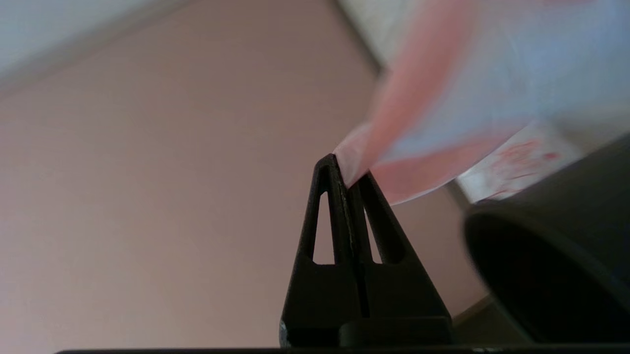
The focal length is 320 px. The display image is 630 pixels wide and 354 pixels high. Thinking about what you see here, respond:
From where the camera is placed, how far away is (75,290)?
0.869 meters

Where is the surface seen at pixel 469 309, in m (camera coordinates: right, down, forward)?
(0.453, 0.391, 0.921)

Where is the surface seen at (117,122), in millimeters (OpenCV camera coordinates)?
(-594, -164, 936)

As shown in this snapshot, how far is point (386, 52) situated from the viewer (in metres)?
0.924

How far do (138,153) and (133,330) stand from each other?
0.501m

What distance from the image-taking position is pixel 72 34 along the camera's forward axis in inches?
36.89

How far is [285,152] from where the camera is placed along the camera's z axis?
945mm

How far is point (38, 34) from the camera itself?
90.0 centimetres

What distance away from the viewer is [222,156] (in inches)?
36.72

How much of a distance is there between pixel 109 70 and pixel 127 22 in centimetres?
16.0

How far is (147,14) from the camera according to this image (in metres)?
0.974

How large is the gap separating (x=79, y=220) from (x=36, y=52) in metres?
0.519

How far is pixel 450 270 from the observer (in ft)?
3.050

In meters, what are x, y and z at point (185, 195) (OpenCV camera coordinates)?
(-0.378, 0.055, 0.914)

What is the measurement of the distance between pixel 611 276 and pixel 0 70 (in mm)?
1396

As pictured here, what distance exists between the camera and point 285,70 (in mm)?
973

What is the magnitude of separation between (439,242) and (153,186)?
0.859 metres

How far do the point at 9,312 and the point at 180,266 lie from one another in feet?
1.562
